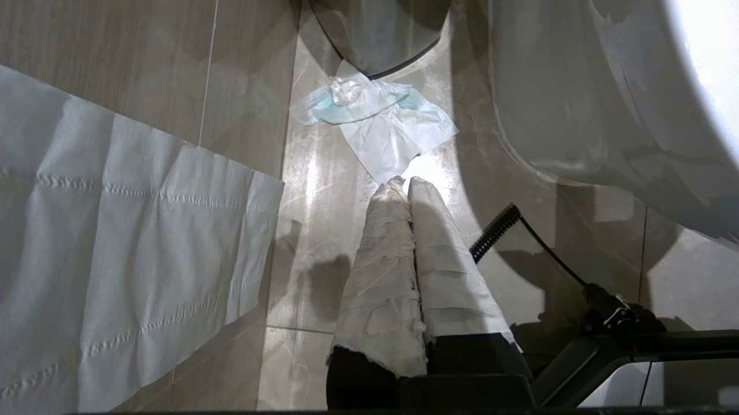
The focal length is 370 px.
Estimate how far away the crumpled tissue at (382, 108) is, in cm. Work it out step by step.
Actual size ≈ 14.0 cm
Opposite edges: (352, 148), (401, 84)
Size in the image = √((401 - 352)² + (148 - 84)²) = 81 px
Distance from the camera = focal length · actual size / size in the image = 370 · 14.0 / 81 = 64.0 cm
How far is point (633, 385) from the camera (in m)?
0.368
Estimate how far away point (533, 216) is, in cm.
64.3
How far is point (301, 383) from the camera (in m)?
0.613
